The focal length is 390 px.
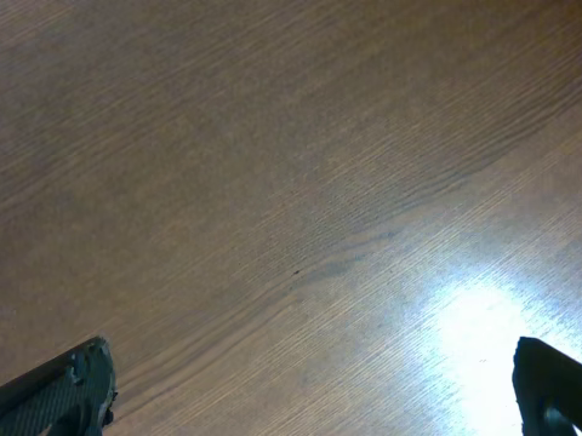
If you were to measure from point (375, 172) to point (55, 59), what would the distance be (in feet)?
0.840

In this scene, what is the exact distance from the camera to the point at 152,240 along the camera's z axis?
0.296 m

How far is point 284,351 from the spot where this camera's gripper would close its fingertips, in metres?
0.224

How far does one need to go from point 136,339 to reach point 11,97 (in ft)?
0.647

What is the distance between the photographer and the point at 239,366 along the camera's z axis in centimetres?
30.3

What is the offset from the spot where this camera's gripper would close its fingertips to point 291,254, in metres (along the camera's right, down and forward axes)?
(-0.002, -0.006, 0.215)

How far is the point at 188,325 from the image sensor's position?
0.299 metres

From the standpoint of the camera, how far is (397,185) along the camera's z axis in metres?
0.322

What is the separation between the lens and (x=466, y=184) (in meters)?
0.330

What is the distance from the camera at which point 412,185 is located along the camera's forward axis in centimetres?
32.4

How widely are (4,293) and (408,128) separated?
0.329 metres

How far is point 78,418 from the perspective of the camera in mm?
84

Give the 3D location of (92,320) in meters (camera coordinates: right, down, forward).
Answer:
(-0.144, 0.075, 0.290)

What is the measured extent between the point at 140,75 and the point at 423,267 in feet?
0.885

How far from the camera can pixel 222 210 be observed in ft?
0.996

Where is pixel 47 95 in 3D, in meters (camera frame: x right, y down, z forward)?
(-0.177, -0.090, 0.289)

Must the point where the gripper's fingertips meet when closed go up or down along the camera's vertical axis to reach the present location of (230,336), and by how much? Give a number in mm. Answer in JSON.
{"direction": "down", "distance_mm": 56}

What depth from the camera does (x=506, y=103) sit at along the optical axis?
337 mm

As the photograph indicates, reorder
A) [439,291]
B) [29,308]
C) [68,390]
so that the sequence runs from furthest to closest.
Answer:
[439,291] > [29,308] > [68,390]

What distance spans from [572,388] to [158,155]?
0.284 m

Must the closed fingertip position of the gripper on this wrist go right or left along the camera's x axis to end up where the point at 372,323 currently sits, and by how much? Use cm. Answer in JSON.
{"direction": "right", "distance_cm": 6.4}

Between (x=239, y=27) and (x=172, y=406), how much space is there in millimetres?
295

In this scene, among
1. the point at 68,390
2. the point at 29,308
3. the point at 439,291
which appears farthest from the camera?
the point at 439,291

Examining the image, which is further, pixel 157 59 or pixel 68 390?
pixel 157 59

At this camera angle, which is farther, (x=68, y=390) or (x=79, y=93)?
(x=79, y=93)

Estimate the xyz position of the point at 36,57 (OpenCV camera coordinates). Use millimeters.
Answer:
(-185, -117, 289)

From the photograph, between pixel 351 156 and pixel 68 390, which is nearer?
pixel 68 390
